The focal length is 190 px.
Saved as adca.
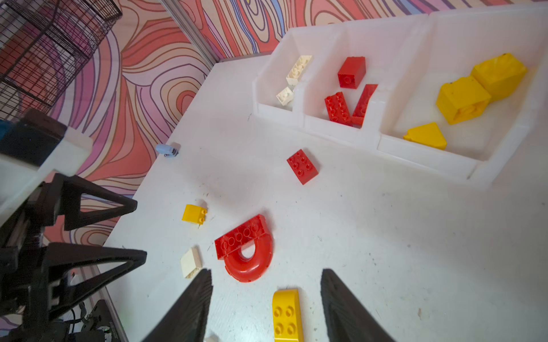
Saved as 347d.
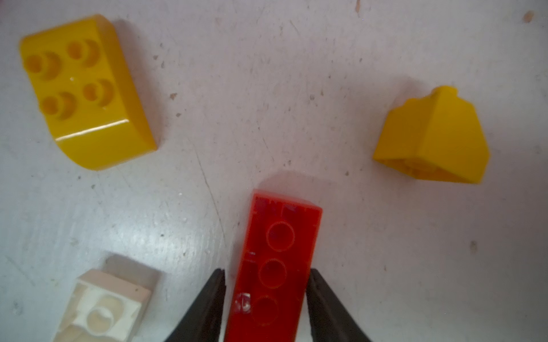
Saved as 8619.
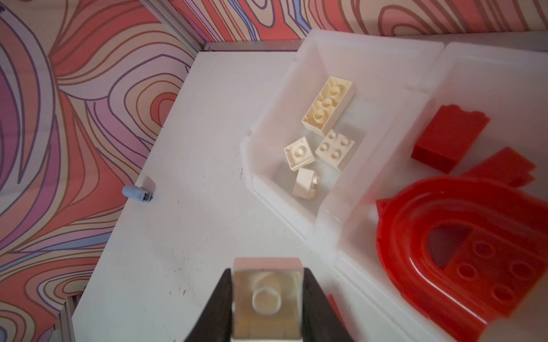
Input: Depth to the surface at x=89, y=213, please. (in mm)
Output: 493
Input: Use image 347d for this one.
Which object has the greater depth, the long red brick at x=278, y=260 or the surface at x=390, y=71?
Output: surface at x=390, y=71
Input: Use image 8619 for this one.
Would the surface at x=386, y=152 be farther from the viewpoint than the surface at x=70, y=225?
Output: no
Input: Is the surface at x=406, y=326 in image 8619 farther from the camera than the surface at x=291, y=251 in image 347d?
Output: yes
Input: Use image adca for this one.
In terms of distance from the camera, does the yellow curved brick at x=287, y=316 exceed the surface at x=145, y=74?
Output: no
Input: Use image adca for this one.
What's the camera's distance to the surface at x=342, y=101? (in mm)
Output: 330
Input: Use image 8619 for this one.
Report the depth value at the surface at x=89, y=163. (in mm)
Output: 460
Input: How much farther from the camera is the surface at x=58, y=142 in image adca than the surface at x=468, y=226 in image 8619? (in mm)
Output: 30
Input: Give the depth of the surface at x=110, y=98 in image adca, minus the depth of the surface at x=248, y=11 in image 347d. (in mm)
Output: 452
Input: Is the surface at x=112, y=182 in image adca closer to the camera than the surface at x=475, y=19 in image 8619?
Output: no
